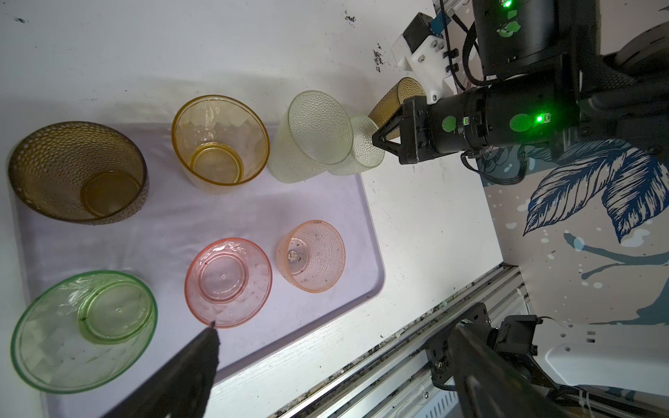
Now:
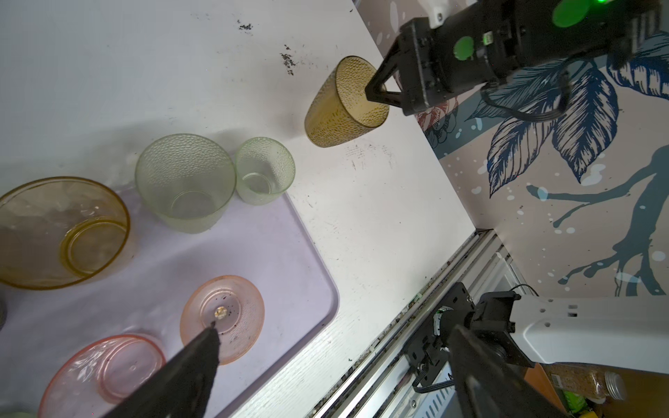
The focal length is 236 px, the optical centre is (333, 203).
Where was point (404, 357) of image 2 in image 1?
[424, 352]
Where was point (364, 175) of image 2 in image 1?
[420, 179]
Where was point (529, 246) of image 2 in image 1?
[551, 290]
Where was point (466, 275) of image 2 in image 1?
[487, 300]
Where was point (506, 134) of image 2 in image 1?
[557, 180]
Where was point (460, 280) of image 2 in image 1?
[482, 302]
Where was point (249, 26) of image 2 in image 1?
[353, 19]
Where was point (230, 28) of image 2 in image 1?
[336, 17]
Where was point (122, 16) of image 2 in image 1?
out of view
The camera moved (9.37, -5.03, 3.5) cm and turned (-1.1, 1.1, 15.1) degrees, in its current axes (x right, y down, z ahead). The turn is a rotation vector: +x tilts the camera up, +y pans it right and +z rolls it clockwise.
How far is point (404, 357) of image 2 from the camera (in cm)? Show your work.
Match in image 1: (424, 352)
Lens distortion: small, but non-square pixels can throw off triangulation
Estimated depth ≈ 39.0 cm
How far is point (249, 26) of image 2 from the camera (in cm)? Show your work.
Match in image 1: (353, 19)
Lens distortion: small, but non-square pixels can throw off triangulation
Estimated depth ≈ 43.9 cm
